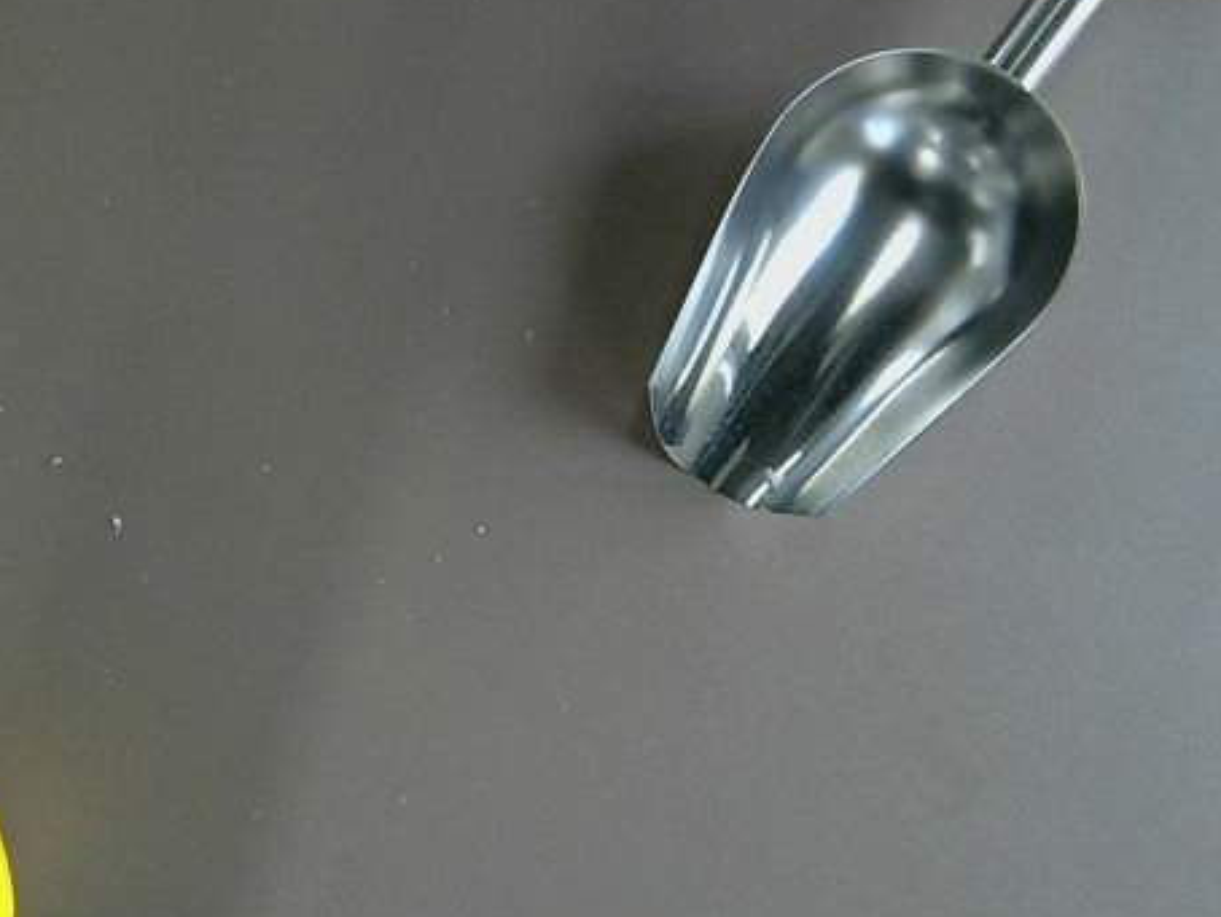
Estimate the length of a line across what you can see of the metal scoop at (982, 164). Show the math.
Real size ≈ 8.6 cm
Endpoints: (817, 78), (1079, 215)
Size in the image = √((1079 − 817)² + (215 − 78)²) = 296 px
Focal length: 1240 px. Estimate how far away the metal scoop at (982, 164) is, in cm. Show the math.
Distance from the camera = focal length × real size / size in the image = 1240 × 8.6 / 296 = 36.0 cm
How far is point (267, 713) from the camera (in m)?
0.388
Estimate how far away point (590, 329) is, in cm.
39.9
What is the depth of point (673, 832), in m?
0.392
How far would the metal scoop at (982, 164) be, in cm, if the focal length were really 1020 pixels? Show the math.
Distance from the camera = focal length × real size / size in the image = 1020 × 8.6 / 296 = 29.6 cm
